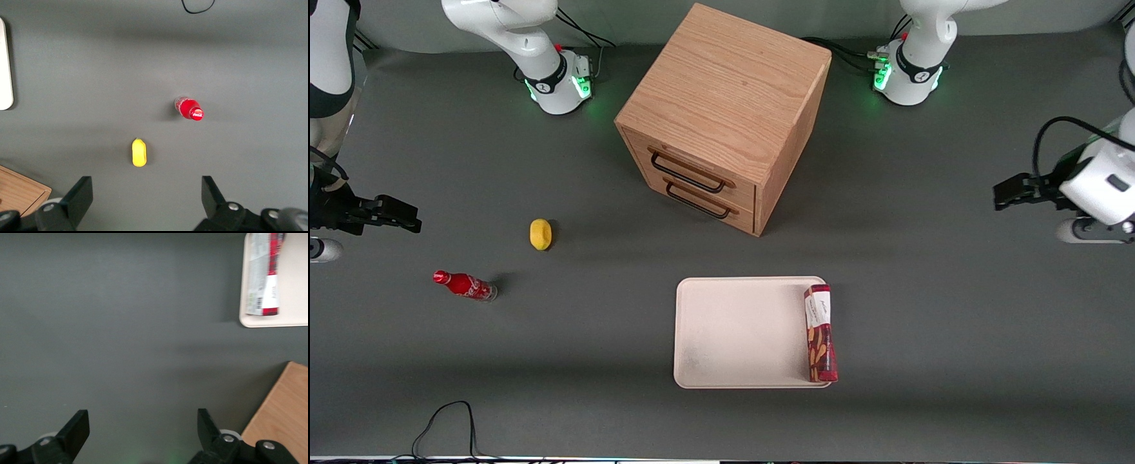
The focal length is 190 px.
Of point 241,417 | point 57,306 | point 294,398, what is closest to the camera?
point 294,398

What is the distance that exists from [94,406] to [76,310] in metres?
0.324

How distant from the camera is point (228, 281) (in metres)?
0.520

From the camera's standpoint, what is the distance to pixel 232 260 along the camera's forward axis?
1.660ft

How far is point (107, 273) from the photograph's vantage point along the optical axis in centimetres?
52.4

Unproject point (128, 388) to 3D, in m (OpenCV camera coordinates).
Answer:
(-0.088, 0.124, 0.617)

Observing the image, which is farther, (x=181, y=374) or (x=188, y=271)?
(x=181, y=374)

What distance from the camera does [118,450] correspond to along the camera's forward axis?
68.4cm

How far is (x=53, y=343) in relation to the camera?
1.918 feet

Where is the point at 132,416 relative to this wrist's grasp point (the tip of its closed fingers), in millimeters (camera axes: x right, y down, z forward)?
(-65, 172, 480)

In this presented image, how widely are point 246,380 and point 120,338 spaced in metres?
0.418

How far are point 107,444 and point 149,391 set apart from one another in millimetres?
266

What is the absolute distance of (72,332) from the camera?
22.56 inches

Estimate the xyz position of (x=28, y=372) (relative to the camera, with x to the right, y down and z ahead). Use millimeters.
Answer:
(-421, 70, 614)

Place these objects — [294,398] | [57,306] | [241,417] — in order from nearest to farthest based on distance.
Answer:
[294,398] < [57,306] < [241,417]

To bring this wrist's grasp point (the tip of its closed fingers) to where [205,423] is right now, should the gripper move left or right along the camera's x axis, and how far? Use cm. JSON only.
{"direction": "right", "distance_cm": 4.5}

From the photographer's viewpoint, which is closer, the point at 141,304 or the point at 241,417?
the point at 141,304

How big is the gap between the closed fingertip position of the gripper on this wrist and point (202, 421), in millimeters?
56

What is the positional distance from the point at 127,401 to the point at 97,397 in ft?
0.339

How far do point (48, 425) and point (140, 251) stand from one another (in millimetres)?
658

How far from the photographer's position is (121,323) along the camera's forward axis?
56.1 cm

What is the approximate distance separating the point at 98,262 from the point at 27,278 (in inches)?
8.50

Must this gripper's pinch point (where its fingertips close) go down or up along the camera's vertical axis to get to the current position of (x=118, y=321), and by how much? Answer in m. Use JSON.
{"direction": "up", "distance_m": 0.140}

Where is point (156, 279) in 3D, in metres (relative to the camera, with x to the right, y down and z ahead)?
(0.002, -0.202, 0.525)

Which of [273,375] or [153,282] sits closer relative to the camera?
[153,282]

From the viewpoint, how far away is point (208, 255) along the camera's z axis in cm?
50.5

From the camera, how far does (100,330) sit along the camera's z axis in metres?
0.569
